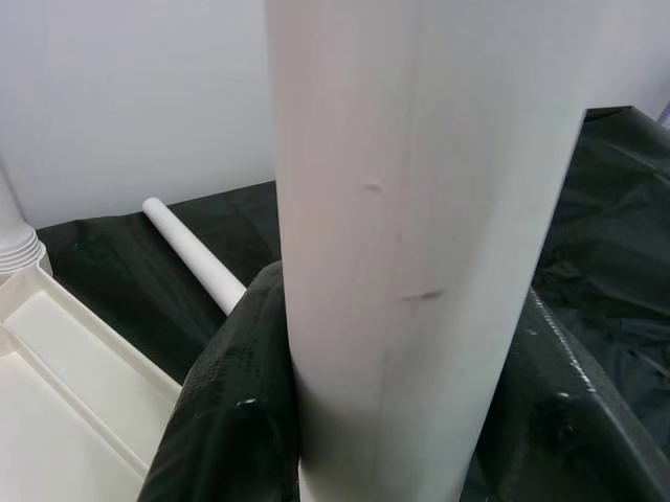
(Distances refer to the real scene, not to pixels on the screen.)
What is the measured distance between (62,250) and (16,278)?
0.06 m

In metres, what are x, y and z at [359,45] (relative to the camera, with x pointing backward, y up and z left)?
(-0.050, 0.024, -0.002)

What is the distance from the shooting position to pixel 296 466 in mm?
64

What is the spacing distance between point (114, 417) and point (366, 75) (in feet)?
1.19

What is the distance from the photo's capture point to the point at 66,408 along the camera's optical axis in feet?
1.07

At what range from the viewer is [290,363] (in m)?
0.07

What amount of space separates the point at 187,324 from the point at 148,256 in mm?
126

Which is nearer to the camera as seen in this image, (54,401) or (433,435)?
(433,435)

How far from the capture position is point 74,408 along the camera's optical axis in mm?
327

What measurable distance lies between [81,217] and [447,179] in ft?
1.79

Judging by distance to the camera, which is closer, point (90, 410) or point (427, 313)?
point (427, 313)

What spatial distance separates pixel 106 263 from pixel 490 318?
1.698 ft

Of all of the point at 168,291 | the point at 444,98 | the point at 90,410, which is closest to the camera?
the point at 444,98

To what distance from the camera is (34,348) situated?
0.37 m

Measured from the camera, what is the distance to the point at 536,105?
5.2 cm

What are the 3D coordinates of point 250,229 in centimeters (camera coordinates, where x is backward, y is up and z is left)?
(-59.2, 3.0, 12.6)

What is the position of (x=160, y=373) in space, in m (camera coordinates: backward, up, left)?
(-0.372, -0.108, 0.159)

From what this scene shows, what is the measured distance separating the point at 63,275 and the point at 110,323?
0.10 meters

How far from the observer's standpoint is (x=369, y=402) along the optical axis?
0.190 ft

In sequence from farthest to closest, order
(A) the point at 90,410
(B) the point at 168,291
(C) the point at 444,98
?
(B) the point at 168,291 → (A) the point at 90,410 → (C) the point at 444,98

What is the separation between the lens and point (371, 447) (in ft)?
0.20

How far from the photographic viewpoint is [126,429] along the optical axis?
321 mm

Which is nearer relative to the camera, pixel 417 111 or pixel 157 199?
pixel 417 111
